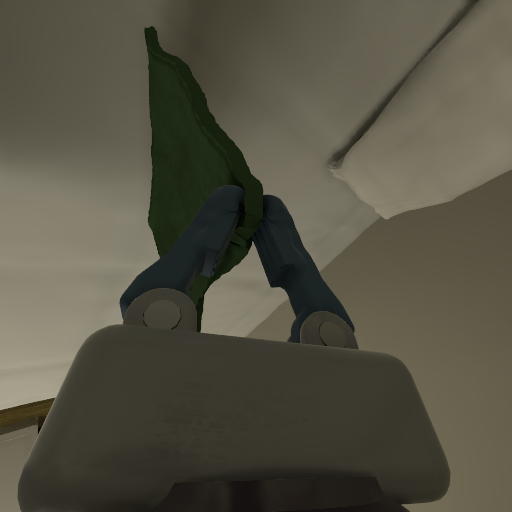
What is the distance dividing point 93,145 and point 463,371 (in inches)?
78.78

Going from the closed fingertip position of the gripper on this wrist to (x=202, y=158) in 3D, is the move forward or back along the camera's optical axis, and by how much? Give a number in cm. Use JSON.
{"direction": "forward", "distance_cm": 4.0}

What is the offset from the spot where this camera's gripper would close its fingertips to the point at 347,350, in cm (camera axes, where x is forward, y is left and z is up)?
(-6.3, -2.6, -4.6)

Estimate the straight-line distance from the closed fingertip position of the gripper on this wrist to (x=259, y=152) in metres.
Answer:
0.34

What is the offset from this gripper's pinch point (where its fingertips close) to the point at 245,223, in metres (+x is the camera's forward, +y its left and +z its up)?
(-0.019, 0.000, -0.010)

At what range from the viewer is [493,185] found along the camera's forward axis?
1431 millimetres

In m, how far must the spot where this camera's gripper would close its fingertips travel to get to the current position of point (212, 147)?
0.04

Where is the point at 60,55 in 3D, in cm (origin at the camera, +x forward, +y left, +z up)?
(24.0, 19.2, 19.7)

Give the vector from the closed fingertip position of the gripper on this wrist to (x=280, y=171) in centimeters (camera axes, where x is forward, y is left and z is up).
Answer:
(36.2, -5.3, 14.4)

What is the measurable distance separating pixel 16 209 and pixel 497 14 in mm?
734

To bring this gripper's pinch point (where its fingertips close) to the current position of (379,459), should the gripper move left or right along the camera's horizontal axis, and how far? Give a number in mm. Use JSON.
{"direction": "right", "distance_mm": 26}

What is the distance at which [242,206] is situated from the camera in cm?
10.7

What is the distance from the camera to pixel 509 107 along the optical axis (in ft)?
1.29

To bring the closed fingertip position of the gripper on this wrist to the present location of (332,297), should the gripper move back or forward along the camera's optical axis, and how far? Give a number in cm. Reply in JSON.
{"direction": "back", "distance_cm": 3.2}

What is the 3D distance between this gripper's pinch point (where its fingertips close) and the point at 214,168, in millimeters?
40

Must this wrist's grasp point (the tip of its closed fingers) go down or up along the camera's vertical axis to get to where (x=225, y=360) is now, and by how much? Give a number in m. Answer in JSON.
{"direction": "down", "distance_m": 0.043}

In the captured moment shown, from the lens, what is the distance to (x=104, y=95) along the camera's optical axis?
0.28m

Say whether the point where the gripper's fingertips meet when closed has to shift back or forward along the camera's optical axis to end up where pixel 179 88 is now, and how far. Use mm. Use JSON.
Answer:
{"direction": "forward", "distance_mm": 41}

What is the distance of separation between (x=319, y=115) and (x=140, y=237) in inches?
15.35

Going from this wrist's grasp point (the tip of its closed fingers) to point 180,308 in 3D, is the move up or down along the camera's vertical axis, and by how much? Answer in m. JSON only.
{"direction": "down", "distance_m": 0.038}
